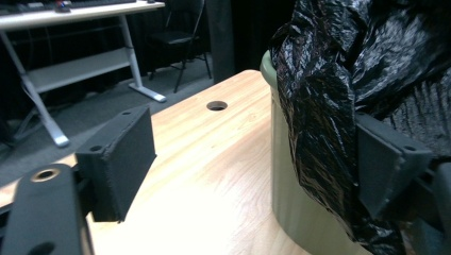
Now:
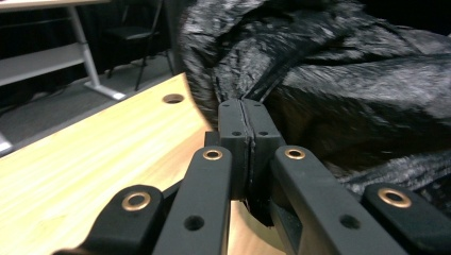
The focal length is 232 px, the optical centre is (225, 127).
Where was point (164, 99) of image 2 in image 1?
[208, 105]
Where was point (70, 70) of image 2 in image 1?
[118, 72]
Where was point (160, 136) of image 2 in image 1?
[205, 142]
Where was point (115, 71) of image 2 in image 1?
[156, 73]
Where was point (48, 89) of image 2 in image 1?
[98, 89]
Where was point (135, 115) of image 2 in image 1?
[182, 120]
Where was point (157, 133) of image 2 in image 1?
[203, 139]
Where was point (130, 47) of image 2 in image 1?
[171, 51]
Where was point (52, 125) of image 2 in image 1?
[101, 123]
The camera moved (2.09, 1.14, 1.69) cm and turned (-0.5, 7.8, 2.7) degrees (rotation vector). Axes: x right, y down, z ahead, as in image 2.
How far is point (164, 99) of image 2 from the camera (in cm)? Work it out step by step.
In image 1: (208, 105)
Lens distortion: small
With the camera's turn undone = (208, 105) rotated by (0.5, -7.8, -2.7) degrees = (175, 104)
Shift in x = 175 - 164 = 11 px
Pixels from centre = 175 - 225 = -50 px
Depth = (focal length * move right - pixels from centre * move ahead) / shift = (232 * 2.09 - (-50) * 1.69) / 11 = (484.88 - (-84.5)) / 11 = 569.38 / 11 = 51.8 cm
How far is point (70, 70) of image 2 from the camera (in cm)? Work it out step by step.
In image 1: (118, 72)
Lens distortion: small
With the camera's turn undone = (118, 72) rotated by (0.5, -7.8, -2.7) degrees = (74, 72)
Shift in x = 74 - 70 = 4 px, too small to triangulate
Estimated depth ≈ 195.3 cm
